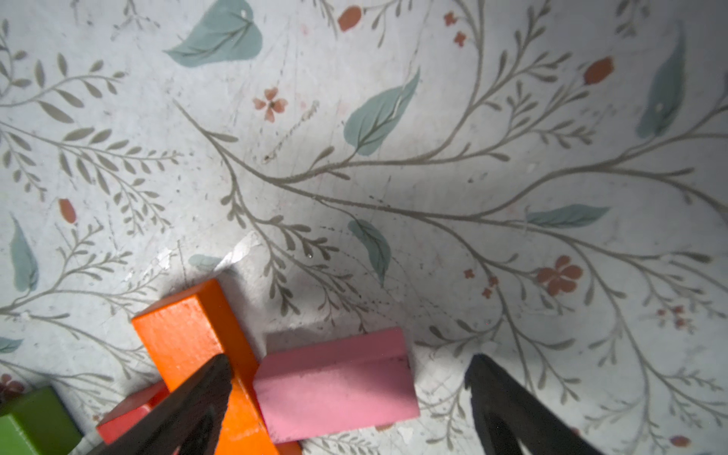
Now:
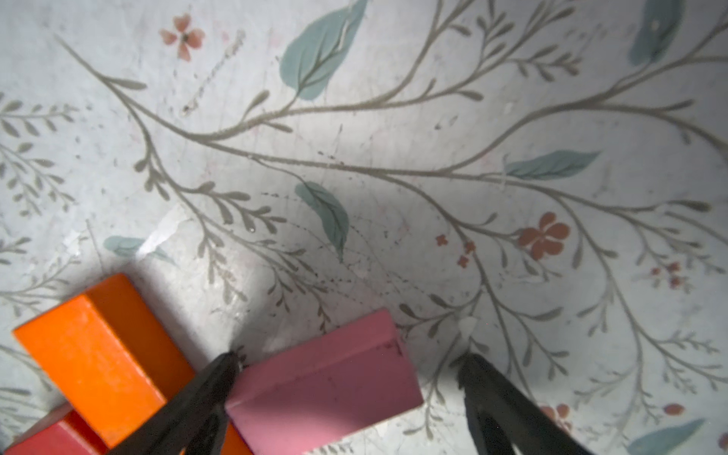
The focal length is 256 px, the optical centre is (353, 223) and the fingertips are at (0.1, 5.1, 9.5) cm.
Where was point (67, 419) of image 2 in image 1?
[149, 403]
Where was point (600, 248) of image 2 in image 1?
[609, 289]
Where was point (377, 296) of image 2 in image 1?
[411, 318]
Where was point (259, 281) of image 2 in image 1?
[311, 298]
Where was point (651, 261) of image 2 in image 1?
[657, 303]
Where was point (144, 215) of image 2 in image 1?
[224, 239]
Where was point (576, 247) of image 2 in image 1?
[588, 287]
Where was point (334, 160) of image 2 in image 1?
[382, 203]
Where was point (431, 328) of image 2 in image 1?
[456, 349]
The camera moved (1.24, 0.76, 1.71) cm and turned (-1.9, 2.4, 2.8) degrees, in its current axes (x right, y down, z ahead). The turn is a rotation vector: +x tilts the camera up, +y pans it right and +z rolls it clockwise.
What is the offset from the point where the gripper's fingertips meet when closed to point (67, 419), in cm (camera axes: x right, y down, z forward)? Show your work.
Match in image 1: (149, 403)
Lens distortion: small
With the camera's turn undone = (149, 403) rotated by (1.9, -2.4, -2.8) degrees = (145, 406)
Shift in x = 145 - 67 = 78 px
Pixels from centre = 145 - 353 = -208 px
Depth = (focal length * move right - pixels from centre * move ahead) / shift = (256 * 1.24 - (-208) * 1.71) / 78 = (317.44 - (-355.68)) / 78 = 673.12 / 78 = 8.6 cm
Right of the camera ~ -9.7 cm
Down from the camera ~ 6.2 cm
From the fingertips = (right, down, depth) - fingertips = (-9.7, 6.2, 8.6) - (0.1, 5.1, 9.5) = (-9.8, 1.1, -0.9) cm
Is that point where the fingertips would close? no
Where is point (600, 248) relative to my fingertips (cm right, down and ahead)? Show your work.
Match in image 1: (609, 289)
Lens distortion: small, but non-square pixels can throw off triangulation
Depth by eye ~ 8.8 cm
Right of the camera = (x - centre x) * depth / focal length = (600 - 353) * 8.8 / 256 = 8.5 cm
Down from the camera = (y - centre y) * depth / focal length = (248 - 223) * 8.8 / 256 = 0.9 cm
From the fingertips = (right, down, depth) - fingertips = (8.5, 0.9, 8.8) - (0.1, 5.1, 9.5) = (8.4, -4.2, -0.7) cm
Is that point where the fingertips would close? no
